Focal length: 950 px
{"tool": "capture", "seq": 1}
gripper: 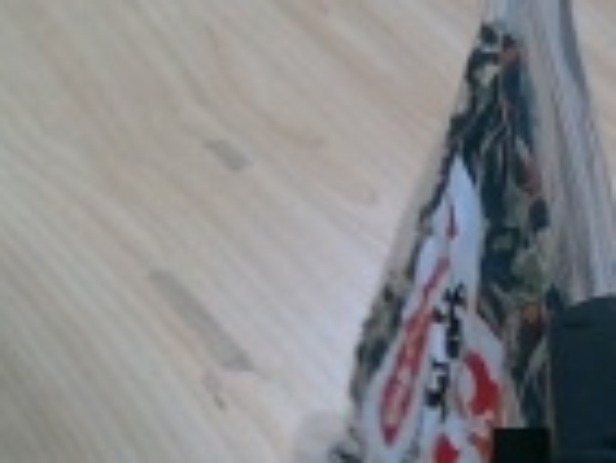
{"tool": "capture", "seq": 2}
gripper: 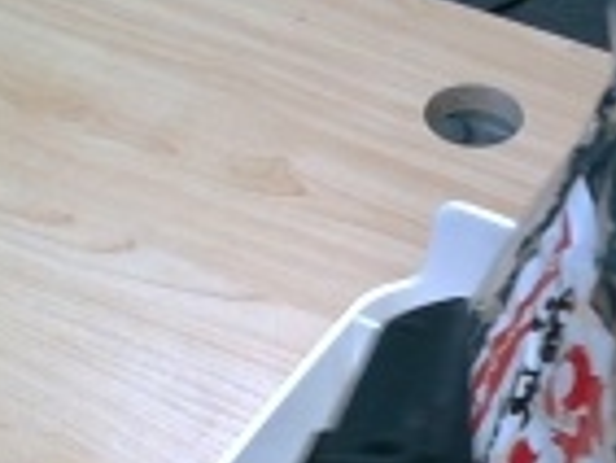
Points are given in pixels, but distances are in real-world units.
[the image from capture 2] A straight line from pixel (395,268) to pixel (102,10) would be 10in long.
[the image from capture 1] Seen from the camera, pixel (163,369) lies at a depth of 16in.
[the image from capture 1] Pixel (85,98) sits 19in from the camera.
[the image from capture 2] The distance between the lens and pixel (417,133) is 19in.
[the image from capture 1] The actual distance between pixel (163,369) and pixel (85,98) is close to 6in.
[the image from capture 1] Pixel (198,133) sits 19in from the camera.
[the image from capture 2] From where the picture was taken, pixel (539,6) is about 64in away.
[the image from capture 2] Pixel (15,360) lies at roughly 16in from the camera.
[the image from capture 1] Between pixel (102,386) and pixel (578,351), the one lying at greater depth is pixel (102,386).
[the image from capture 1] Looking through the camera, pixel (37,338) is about 16in away.
